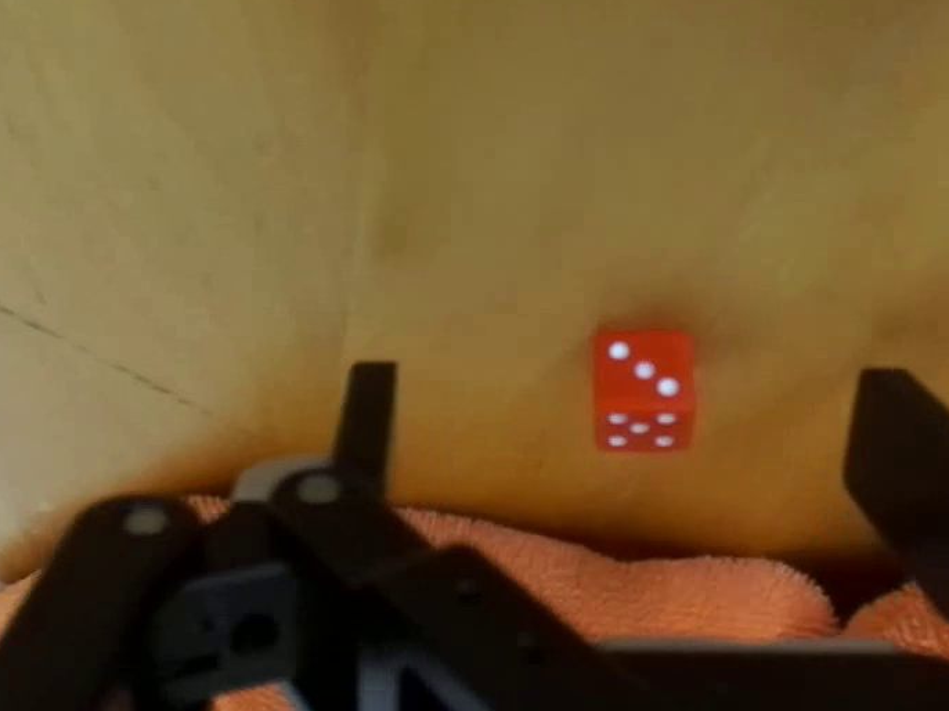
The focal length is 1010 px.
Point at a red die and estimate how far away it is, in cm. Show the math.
Position in the image: (645, 390)
Edge pixels: (592, 390), (696, 390)
Span in pixels = 696 − 592 = 104 px
Physical span ≈ 1.7 cm
Depth = focal length × physical span ÷ span in pixels = 1010 × 1.7 ÷ 104 = 16.5 cm
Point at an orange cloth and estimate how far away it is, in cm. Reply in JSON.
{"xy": [652, 594], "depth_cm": 22.0}
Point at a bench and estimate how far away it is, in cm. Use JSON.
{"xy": [97, 13], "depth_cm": 12.3}
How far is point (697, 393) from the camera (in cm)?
18.3
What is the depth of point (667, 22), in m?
0.118
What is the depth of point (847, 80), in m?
0.122
